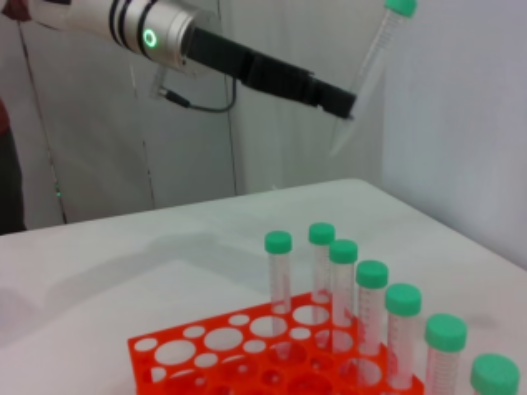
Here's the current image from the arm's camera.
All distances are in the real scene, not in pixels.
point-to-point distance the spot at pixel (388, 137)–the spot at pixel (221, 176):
98.3 cm
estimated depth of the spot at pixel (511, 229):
55.9 cm
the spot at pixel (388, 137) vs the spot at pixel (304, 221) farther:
the spot at pixel (388, 137)
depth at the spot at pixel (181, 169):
163.9 cm
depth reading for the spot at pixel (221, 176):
168.5 cm
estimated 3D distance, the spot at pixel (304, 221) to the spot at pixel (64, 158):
111.5 cm
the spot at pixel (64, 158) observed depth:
152.9 cm
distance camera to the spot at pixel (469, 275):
50.8 cm
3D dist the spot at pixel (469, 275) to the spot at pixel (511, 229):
9.5 cm
